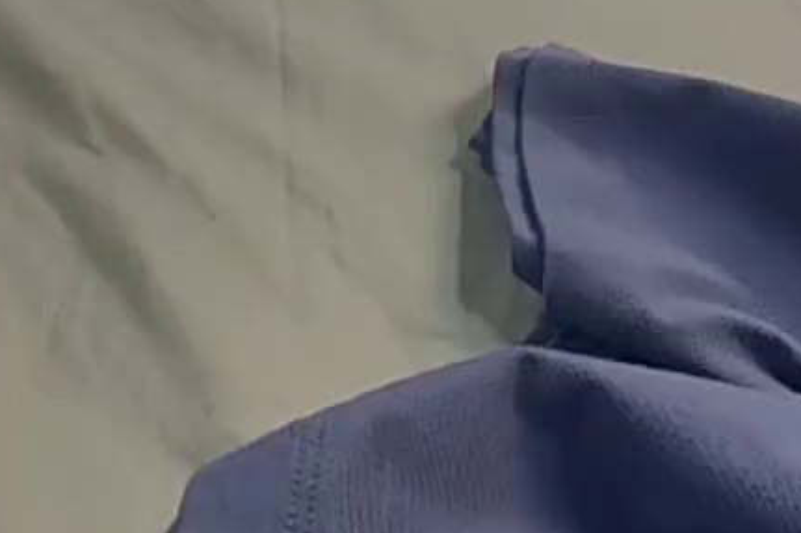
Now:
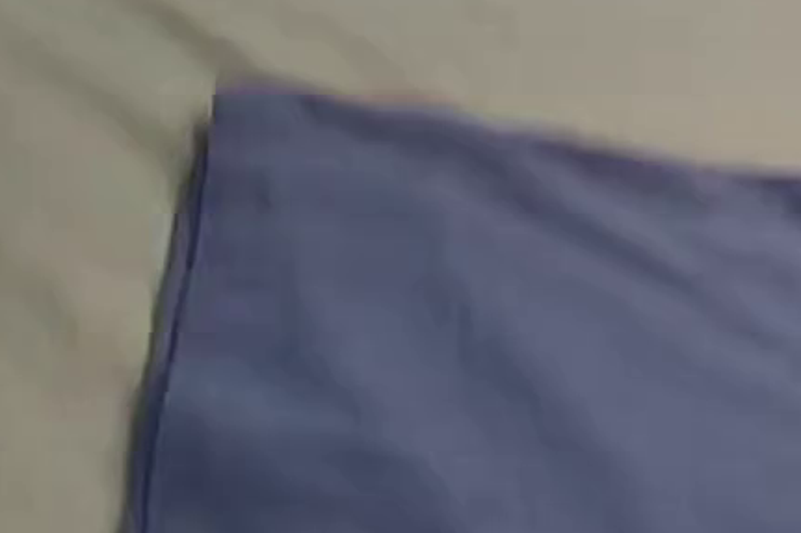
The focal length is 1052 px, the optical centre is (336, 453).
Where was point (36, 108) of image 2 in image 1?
out of view
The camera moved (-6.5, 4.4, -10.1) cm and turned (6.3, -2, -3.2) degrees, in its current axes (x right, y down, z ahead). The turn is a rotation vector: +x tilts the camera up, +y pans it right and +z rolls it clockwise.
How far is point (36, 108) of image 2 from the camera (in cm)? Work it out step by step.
Match in image 1: out of view, so can't triangulate
Depth by eye ≈ 39.1 cm
